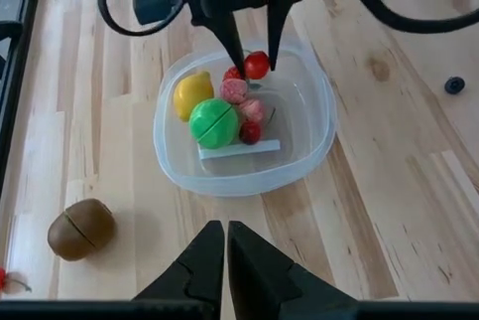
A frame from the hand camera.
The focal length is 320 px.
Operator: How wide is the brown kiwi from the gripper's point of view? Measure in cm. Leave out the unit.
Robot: 6.4
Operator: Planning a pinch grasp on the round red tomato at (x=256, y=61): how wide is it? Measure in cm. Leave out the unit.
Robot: 2.5
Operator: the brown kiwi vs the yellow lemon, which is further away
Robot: yellow lemon
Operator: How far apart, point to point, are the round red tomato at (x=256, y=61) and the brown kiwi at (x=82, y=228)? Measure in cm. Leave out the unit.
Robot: 23.4
